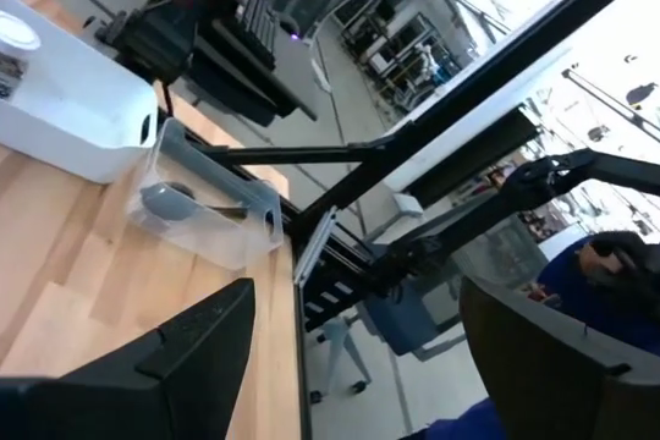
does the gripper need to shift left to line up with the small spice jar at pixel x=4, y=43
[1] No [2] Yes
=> 2
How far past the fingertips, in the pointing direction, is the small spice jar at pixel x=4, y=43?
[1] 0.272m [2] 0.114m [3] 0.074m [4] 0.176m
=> 1
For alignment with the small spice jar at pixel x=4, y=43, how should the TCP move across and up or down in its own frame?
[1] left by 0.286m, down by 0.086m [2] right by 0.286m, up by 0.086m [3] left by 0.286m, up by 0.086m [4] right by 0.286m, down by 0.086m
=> 3
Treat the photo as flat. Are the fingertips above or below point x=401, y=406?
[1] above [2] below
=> 1
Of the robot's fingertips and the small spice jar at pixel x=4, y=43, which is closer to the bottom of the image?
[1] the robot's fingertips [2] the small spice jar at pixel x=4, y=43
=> 1
